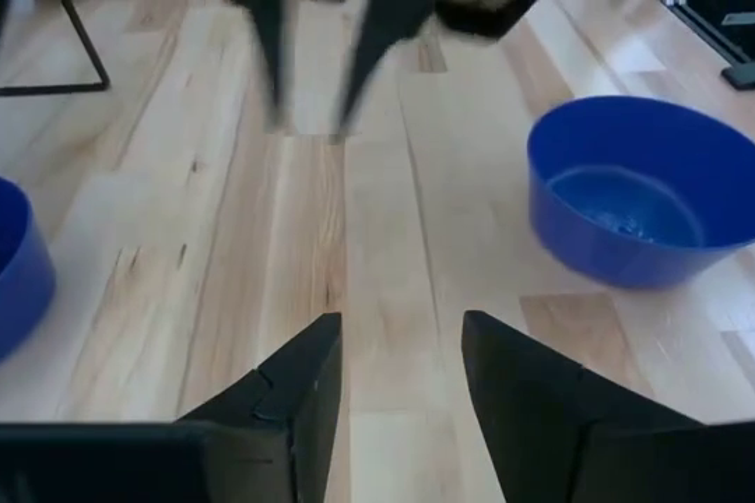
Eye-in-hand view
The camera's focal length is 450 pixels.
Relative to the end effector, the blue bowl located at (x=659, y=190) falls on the right.
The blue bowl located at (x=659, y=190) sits 28.1 centimetres from the camera.
